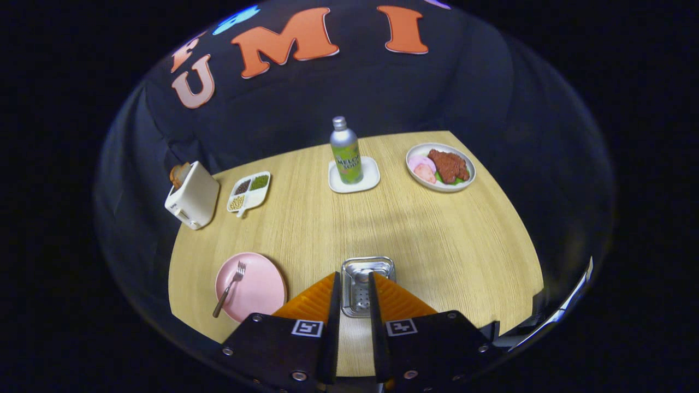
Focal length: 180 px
The image puts the wooden worktop @ (437, 240) at a depth of 32.5 cm.
Measured from the camera, the small white square coaster @ (371, 177) is 46.8 cm away.
Comparing how far the white divided tray @ (249, 192) and the pink plate @ (251, 286) are from the camera, the farther is the white divided tray.
The distance between the lens and the spot at (295, 312) is 8.2 cm.
The distance separating the wooden worktop @ (437, 240) and the white divided tray @ (249, 192) is roughly 54.1 cm.
The pale round dish @ (440, 167) has a depth from the camera of 41.7 cm.
